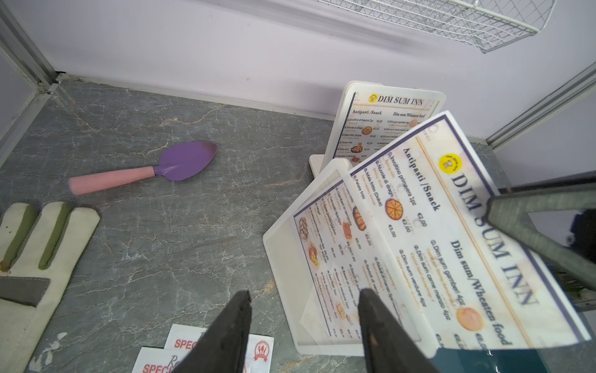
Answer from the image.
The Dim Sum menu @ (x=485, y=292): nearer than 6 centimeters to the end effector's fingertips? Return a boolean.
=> false
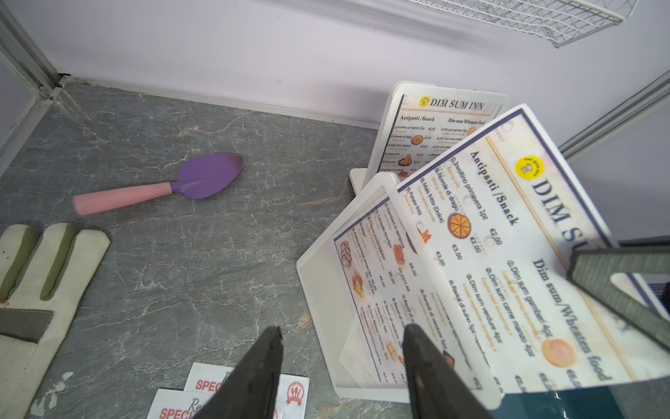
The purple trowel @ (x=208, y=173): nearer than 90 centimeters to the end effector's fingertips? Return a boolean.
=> true
